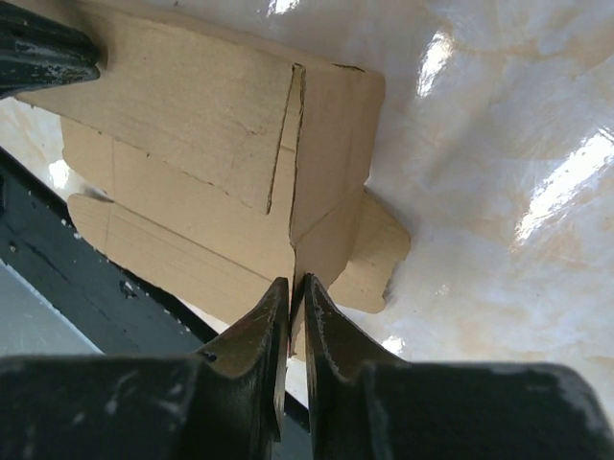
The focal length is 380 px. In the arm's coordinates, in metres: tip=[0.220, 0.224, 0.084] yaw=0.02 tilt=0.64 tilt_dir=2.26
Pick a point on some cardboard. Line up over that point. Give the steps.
Cardboard: pixel (224, 141)
Going straight down, the gripper lands at: (321, 259)
Gap right in the image ≈ -0.018 m
Gap up in the image ≈ 0.056 m
Image right, in the arm's axes = (cos(yaw), sin(yaw)) = (cos(0.02), sin(0.02)) = (1.000, 0.020)
Image up, in the arm's axes = (-sin(yaw), cos(yaw)) = (-0.020, 1.000)
Move = gap right * image right + gap up * image up = -0.018 * (1.000, 0.020) + 0.056 * (-0.020, 1.000) = (-0.019, 0.056) m
New position = tip + move = (0.220, 0.224) + (-0.019, 0.056) = (0.201, 0.280) m
Length of the move = sqrt((-0.019)^2 + 0.056^2) = 0.059 m
Already lined up (within 0.02 m)? 0.059 >= 0.02, so no
